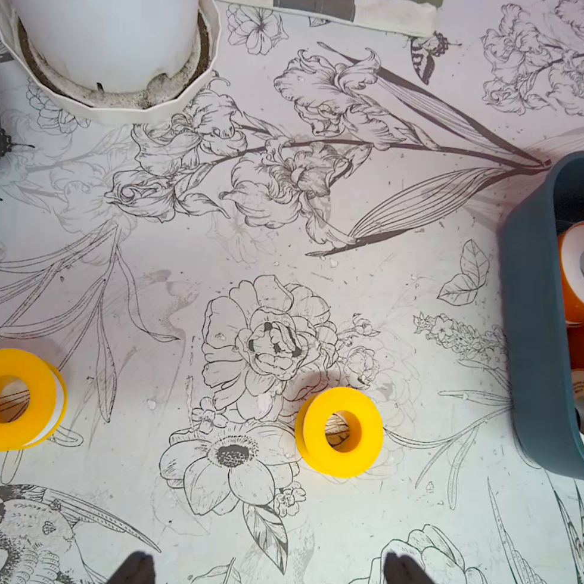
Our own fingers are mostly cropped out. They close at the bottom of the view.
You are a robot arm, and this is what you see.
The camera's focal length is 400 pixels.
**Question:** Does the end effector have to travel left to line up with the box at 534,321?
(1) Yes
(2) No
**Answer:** 2

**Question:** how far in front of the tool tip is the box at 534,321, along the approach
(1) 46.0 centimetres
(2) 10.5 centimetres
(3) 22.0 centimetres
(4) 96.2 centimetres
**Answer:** 3

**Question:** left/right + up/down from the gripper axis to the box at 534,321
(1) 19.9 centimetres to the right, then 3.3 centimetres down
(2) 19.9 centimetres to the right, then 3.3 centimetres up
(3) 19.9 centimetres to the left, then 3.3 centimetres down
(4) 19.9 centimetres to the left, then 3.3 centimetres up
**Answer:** 1

